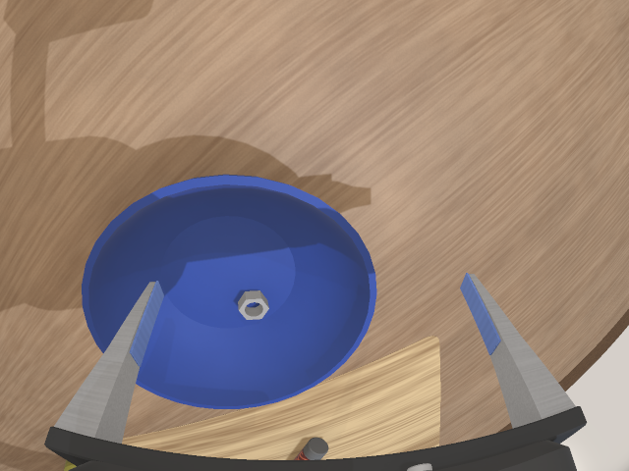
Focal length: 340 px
what depth is the nut at (256, 310) at
Answer in centimetres.

16.3 cm

From the camera's point of view, which is nearer: the spot at pixel (468, 368) or the spot at pixel (369, 271)?

The spot at pixel (369, 271)

From the camera's point of view, which is nearer: the spot at pixel (376, 404) or the bowl at (213, 275)?

The bowl at (213, 275)

